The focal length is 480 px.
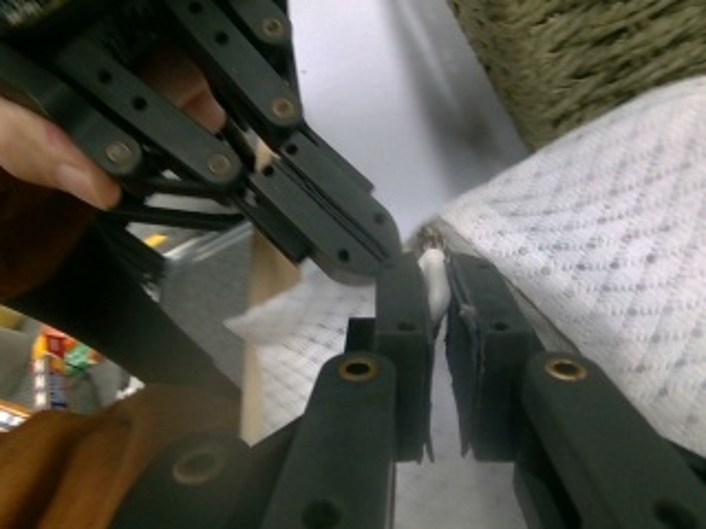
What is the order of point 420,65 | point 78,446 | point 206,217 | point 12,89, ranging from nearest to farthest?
point 12,89 < point 420,65 < point 78,446 < point 206,217

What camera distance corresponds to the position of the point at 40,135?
5.01 inches

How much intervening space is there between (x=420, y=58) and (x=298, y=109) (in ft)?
0.43

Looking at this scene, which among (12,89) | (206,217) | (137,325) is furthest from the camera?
(206,217)

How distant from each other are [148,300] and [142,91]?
0.969ft

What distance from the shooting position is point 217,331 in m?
1.22

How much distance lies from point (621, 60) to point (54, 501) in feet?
1.09

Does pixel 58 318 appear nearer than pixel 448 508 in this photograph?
No

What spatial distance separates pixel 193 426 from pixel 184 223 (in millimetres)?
1116

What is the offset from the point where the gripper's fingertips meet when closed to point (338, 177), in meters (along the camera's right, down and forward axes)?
(-0.021, -0.028, 0.009)

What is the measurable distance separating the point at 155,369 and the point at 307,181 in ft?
1.09

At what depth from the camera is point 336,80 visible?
25.9cm

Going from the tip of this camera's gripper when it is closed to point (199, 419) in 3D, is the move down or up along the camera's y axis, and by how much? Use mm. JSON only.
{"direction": "down", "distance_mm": 96}

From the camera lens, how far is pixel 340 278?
12.3cm

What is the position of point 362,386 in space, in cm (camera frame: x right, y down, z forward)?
(0.1, 1.6, 6.3)

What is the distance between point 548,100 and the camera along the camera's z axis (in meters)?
0.13

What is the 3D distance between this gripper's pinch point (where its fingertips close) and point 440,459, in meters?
0.04

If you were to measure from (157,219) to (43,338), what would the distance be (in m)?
0.41

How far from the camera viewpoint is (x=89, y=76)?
0.12 metres

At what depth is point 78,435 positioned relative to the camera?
1.056 feet

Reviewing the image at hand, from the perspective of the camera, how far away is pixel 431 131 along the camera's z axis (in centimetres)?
19.8

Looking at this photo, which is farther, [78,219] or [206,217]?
[206,217]

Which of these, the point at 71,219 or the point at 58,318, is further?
the point at 58,318

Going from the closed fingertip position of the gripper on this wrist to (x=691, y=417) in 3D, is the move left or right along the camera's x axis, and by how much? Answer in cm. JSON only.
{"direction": "right", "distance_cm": 4.6}

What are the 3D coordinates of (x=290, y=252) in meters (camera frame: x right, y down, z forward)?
(-0.016, -0.003, 0.123)

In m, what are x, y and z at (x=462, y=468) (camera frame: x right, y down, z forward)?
(0.028, 0.052, 0.119)

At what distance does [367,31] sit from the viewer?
0.27 m
